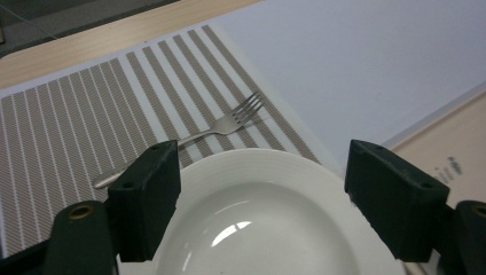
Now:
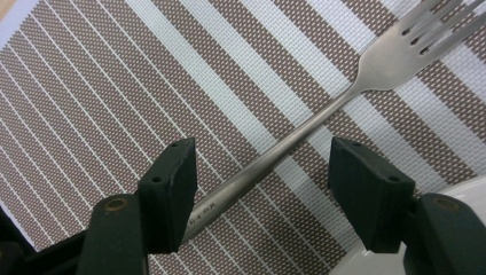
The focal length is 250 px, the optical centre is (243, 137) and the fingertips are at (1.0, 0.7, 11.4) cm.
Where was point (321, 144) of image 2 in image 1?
[191, 152]
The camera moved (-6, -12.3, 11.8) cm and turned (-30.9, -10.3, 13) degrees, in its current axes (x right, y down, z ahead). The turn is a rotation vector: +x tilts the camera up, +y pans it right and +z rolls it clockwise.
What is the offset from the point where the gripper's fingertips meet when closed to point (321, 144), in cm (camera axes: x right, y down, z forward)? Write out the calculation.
Same point in image 1: (191, 152)
Lens distortion: small
Corrected for the turn = (191, 152) rotated by (30.9, 10.3, -13) degrees = (223, 17)
Disparity in y = 17 - 144 = -127 px
Pixels from centre = 17 - 137 = -120 px
Depth = (focal length * move down - pixels from centre * move ahead) / disparity = (250 * (-12.3) - (-120) * 11.8) / (-127) = (-3075 - (-1416)) / (-127) = -1659 / (-127) = 13.1 cm
Right of the camera = (x - centre x) * depth / focal length = (321 - 243) * 13.1 / 250 = 4.1 cm
Down from the camera = (y - centre y) * depth / focal length = (144 - 137) * 13.1 / 250 = 0.4 cm
Offset = (right, down, depth) - fingertips = (4.1, 0.4, 13.1) - (1.0, 0.7, 11.4) = (3.1, -0.3, 1.7) cm
Between the fingers? no
